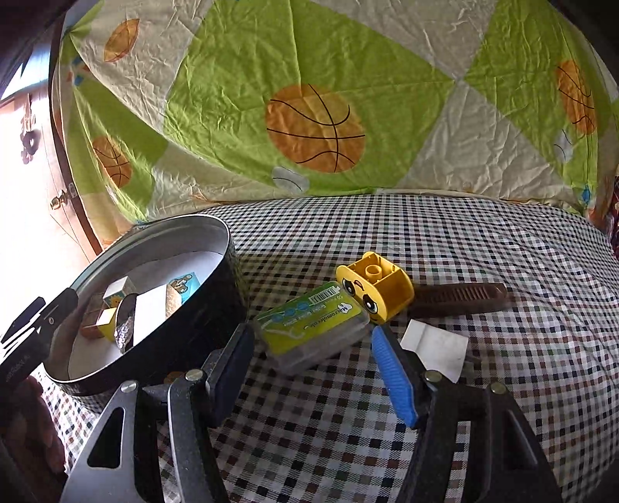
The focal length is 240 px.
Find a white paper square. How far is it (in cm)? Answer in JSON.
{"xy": [435, 348], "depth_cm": 13.5}
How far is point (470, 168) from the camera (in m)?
0.313
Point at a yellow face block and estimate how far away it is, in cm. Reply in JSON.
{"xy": [377, 286], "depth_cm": 16.7}
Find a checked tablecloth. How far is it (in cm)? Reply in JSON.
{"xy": [445, 240], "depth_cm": 26.8}
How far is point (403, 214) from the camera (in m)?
0.330
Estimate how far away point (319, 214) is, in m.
0.368
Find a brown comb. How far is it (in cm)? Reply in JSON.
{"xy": [460, 296], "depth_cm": 17.4}
